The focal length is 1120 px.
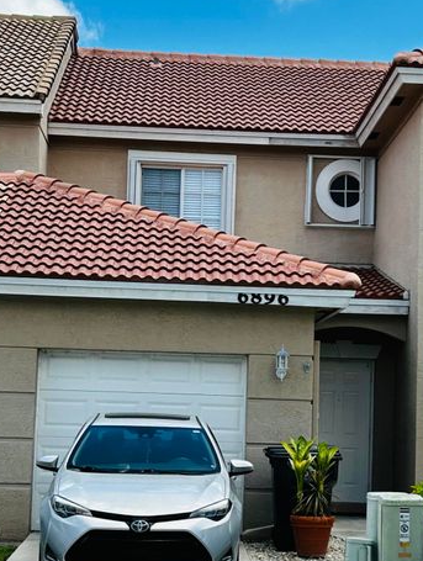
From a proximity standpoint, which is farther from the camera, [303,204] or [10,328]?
[303,204]

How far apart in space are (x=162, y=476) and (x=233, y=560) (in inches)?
43.1

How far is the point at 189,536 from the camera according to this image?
9960 mm

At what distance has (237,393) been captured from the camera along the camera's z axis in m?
14.0

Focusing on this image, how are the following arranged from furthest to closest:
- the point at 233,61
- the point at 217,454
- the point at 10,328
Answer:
1. the point at 233,61
2. the point at 10,328
3. the point at 217,454

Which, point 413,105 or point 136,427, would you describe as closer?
point 136,427

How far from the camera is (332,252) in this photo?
19.4 meters

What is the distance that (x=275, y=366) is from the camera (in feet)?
45.7

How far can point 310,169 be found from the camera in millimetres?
19478

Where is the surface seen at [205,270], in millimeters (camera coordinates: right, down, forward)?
(-77, -123, 13943)

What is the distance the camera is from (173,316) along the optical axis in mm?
13958

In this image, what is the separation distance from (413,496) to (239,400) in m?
4.57

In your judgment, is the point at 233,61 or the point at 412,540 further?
the point at 233,61

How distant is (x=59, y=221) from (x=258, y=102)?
6.63m

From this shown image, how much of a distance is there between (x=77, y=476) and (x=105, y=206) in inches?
234

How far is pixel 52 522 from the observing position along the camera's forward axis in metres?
10.1

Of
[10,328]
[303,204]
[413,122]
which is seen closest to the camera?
[10,328]

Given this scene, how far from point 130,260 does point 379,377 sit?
5.89 metres

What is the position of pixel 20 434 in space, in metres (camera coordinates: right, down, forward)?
(-2.32, 1.87, 13.68)

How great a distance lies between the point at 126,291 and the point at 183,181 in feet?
21.0

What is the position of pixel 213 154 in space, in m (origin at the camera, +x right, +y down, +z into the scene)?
(0.04, -2.21, 19.56)

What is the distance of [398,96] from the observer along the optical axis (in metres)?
16.1

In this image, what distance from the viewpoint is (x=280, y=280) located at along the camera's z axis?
13.9m
